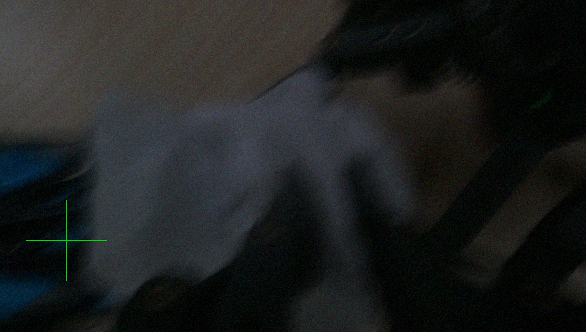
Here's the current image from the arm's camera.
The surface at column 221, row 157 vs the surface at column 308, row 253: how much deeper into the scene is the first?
My estimate is 1.1 in.
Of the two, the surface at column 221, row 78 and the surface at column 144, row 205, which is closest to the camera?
Pretty sure it's the surface at column 144, row 205.
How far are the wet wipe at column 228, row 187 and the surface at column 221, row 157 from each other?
I'd say 0.4 in.
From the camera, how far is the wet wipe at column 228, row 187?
Close to 3.8 in.
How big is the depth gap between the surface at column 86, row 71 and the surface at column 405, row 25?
Just about 1.9 in.
